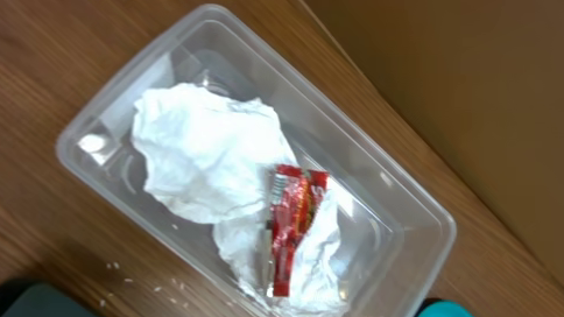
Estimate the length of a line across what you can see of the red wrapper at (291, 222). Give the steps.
Real size ≈ 13.5 cm
Endpoints: (278, 296), (302, 169)
Size in the image = sqrt((302 - 278)^2 + (296 - 169)^2) = 129 px
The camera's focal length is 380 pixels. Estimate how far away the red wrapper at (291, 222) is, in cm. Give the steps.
Depth = focal length * real size / size in the image = 380 * 13.5 / 129 = 39.8 cm
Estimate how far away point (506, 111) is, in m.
0.393
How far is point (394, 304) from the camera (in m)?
0.375
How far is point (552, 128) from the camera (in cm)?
37.0
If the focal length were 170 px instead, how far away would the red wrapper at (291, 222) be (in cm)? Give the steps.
Depth = focal length * real size / size in the image = 170 * 13.5 / 129 = 17.8 cm
